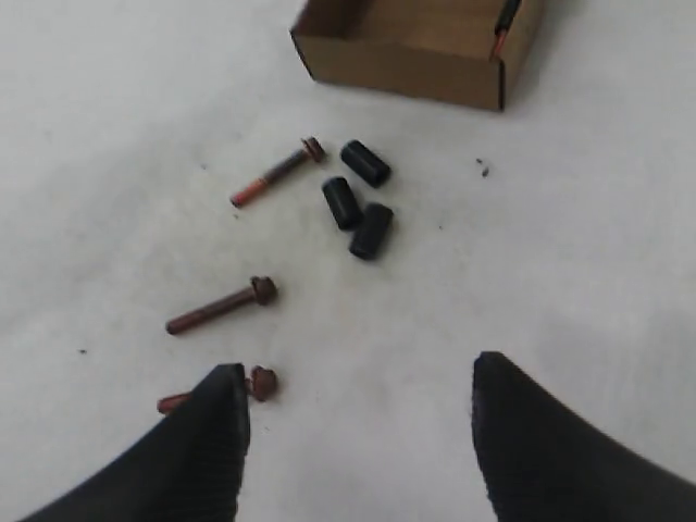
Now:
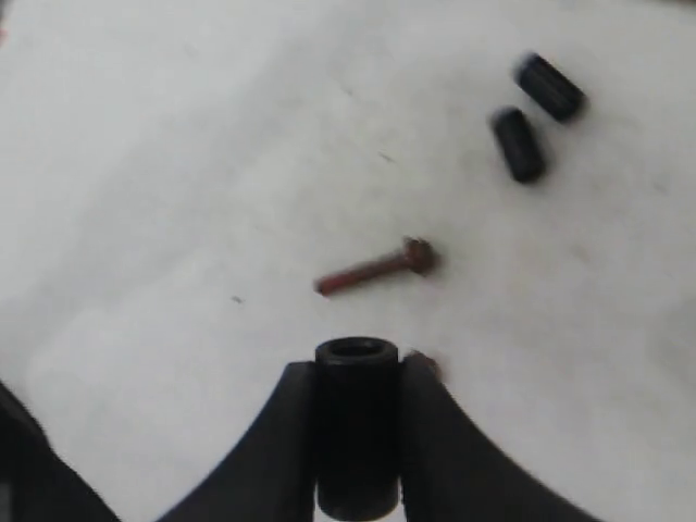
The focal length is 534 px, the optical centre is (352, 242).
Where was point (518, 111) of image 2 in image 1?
[343, 179]
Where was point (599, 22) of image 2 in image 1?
[396, 117]
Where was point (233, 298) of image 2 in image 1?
[79, 351]
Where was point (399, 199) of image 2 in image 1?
[247, 247]
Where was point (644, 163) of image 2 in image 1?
[430, 213]
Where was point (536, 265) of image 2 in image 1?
[357, 292]
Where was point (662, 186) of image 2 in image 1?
[442, 229]
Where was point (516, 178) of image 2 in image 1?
[340, 227]
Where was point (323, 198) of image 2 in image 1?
[177, 250]
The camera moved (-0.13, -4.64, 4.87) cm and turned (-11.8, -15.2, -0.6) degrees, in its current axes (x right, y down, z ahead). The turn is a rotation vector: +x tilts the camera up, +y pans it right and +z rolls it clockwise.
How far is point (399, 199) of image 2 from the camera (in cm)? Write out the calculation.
Same point in image 1: (247, 247)
Lens distortion: small
Without the rotation = (247, 247) rotated by (11.8, 15.2, 0.6) degrees = (390, 135)
Shift in y = 135 - 199 = -64 px
Pixels from centre = 135 - 242 = -107 px
Depth = (focal length × move down - pixels from centre × move ahead) / shift = (534 × (-4.64) - (-107) × 4.87) / (-64) = (-2477.76 - (-521.09)) / (-64) = -1956.67 / (-64) = 30.6 cm
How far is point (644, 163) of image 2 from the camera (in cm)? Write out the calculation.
Same point in image 1: (430, 213)
Lens distortion: small
Without the rotation = (430, 213) rotated by (11.8, 15.2, 0.6) degrees = (591, 94)
Shift in y = 94 - 163 = -69 px
Pixels from centre = 94 - 242 = -148 px
Depth = (focal length × move down - pixels from centre × move ahead) / shift = (534 × (-4.64) - (-148) × 4.87) / (-69) = (-2477.76 - (-720.76)) / (-69) = -1757 / (-69) = 25.5 cm
